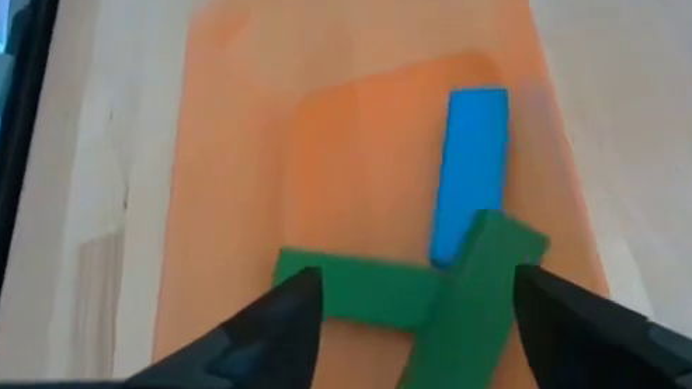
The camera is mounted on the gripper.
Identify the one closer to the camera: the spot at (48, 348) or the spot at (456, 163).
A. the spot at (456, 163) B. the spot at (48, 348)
A

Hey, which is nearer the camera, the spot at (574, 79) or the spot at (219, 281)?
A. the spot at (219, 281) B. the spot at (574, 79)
B

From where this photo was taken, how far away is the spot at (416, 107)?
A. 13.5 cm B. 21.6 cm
B

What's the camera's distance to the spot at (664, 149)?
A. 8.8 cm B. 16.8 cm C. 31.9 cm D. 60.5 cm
B

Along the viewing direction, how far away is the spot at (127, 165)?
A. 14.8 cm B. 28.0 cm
B

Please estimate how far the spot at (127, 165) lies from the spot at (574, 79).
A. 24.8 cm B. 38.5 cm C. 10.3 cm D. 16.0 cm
A

